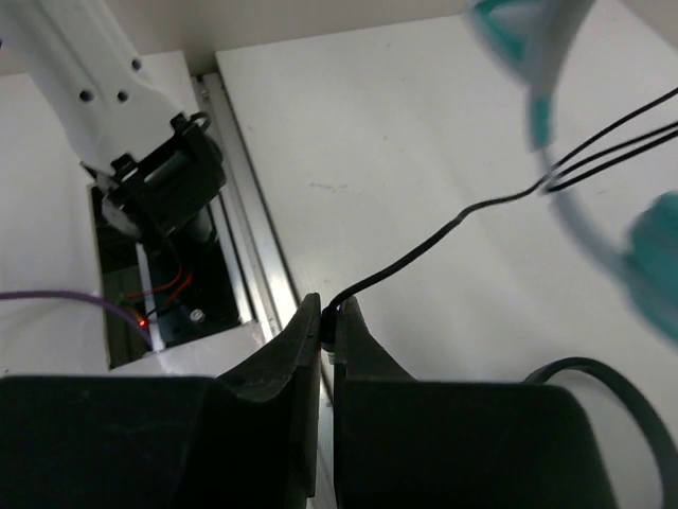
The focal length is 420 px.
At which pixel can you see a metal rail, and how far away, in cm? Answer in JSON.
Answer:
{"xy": [249, 244], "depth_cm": 42.2}

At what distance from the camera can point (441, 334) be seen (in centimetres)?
38.6

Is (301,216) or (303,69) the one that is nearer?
(301,216)

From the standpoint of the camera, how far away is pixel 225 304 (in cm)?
37.6

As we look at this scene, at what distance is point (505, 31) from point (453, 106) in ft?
1.20

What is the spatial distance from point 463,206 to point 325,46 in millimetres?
310

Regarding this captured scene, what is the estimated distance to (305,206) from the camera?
1.458 feet

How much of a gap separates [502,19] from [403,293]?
0.842 feet

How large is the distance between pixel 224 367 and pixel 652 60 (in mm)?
749

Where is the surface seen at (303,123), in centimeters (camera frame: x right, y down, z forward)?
(-5.4, -15.5, 50.4)

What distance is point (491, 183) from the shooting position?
0.48 m

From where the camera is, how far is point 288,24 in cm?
56.2

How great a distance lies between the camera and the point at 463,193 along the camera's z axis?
0.47 metres

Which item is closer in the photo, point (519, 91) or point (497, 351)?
point (497, 351)

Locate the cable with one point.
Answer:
(423, 248)

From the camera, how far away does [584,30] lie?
65.7 centimetres

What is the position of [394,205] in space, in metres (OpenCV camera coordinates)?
(0.050, -0.050, 0.455)

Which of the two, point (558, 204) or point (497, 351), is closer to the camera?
point (497, 351)

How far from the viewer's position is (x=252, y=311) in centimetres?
38.0

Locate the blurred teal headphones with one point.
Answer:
[649, 255]
